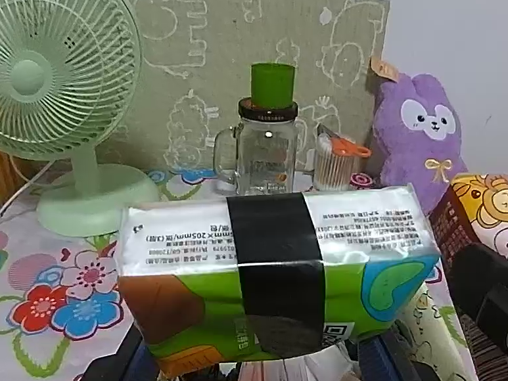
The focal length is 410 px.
the green cap span across: 50 mm
deeper object, the green cap vs the green desk fan: The green cap
